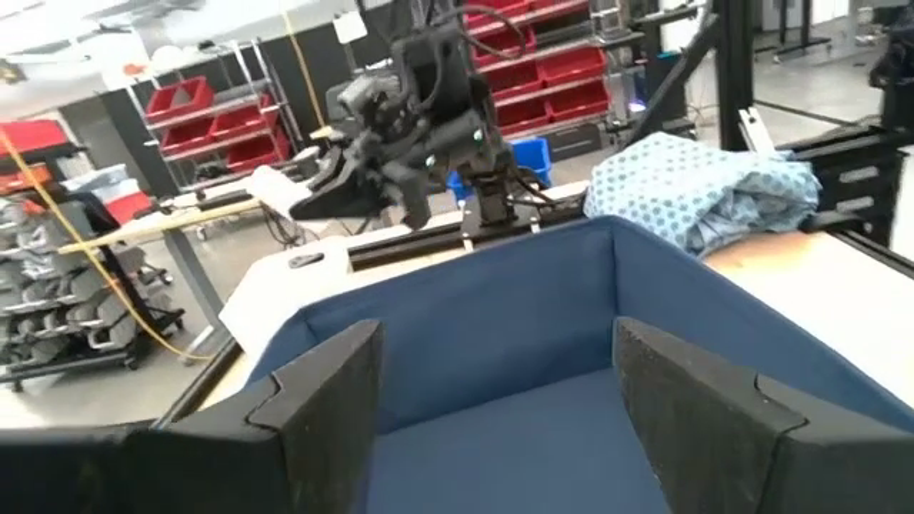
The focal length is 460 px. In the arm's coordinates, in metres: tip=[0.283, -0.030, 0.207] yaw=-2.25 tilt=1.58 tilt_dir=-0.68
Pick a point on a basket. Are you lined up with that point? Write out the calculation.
Basket: pixel (573, 373)
Going straight down, the gripper lands: below the image
Gap right in the image ~ 0.039 m
Gap up in the image ~ 0.245 m
Image right, in the arm's axes = (cos(yaw), sin(yaw)) = (cos(-2.25), sin(-2.25)) = (-0.628, -0.778)
Image up, in the arm's axes = (-sin(yaw), cos(yaw)) = (0.778, -0.628)
Move = gap right * image right + gap up * image up = 0.039 * (-0.628, -0.778) + 0.245 * (0.778, -0.628) = (0.166, -0.184) m
Target = tip + move = (0.283, -0.030) + (0.166, -0.184) = (0.449, -0.214) m
Distance to move = sqrt(0.166**2 + (-0.184)**2) = 0.248 m
Lined up (within 0.02 m)? 0.248 >= 0.02, so no
